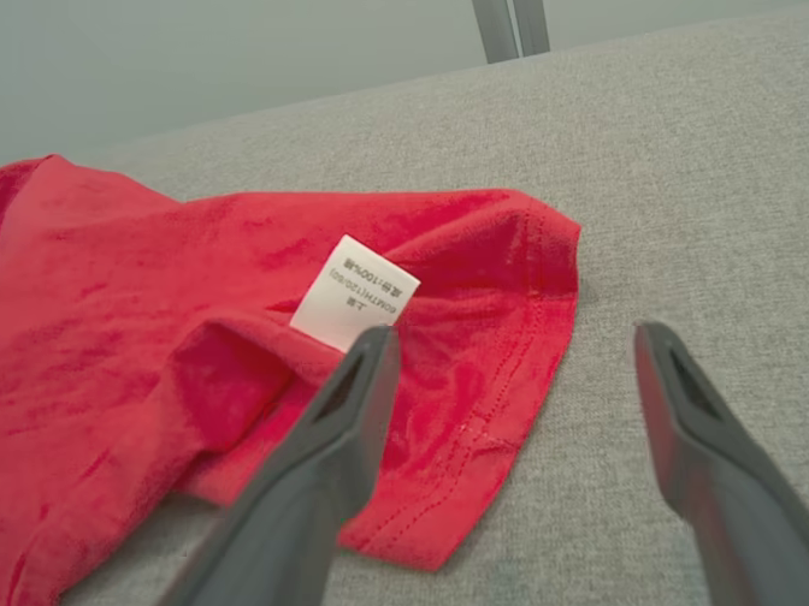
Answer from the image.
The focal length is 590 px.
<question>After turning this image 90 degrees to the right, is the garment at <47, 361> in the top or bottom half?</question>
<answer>top</answer>
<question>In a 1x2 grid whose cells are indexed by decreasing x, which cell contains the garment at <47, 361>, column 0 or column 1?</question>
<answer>column 1</answer>
